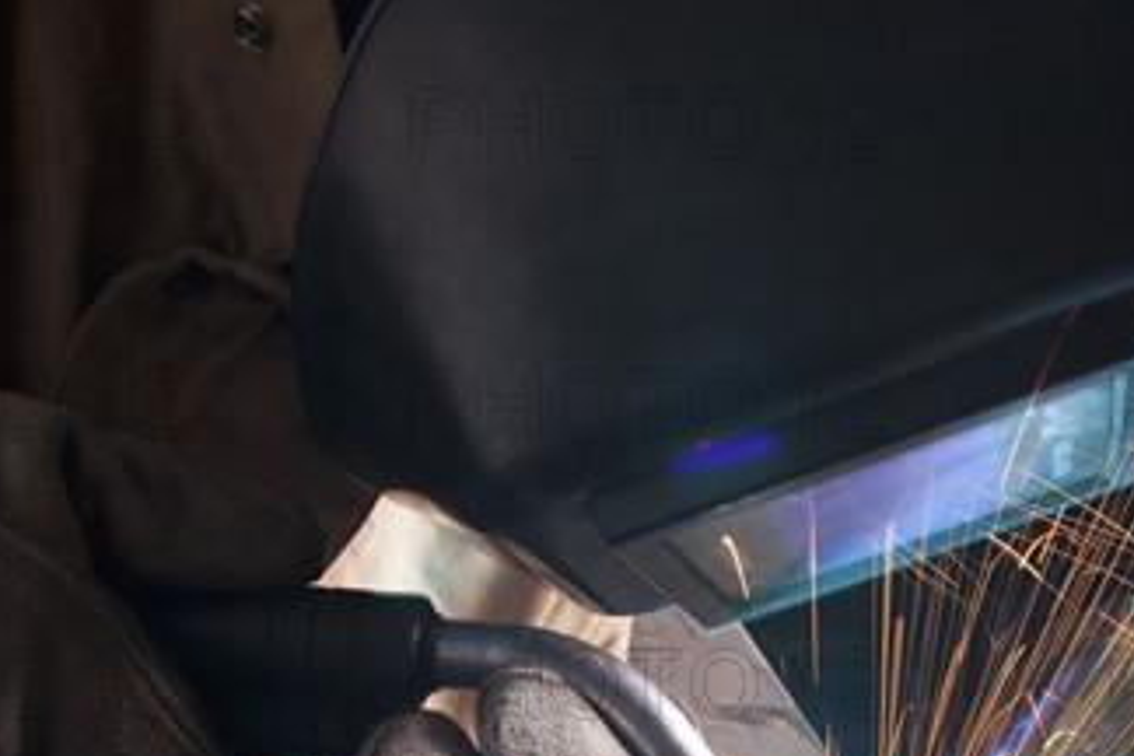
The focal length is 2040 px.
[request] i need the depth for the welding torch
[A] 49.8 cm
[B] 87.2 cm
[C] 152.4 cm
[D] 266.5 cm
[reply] A
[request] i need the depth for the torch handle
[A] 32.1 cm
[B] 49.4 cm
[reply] B
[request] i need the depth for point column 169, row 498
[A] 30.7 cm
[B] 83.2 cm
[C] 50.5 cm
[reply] C
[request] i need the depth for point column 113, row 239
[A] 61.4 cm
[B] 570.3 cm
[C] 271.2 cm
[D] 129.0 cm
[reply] A
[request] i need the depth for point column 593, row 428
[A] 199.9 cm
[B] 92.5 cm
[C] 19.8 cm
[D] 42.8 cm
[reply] D
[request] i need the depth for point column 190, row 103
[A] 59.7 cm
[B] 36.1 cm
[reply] A
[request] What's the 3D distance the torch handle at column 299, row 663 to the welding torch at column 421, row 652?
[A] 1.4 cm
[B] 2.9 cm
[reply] B
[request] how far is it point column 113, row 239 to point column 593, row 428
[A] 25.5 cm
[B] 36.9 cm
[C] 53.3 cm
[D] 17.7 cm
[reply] A
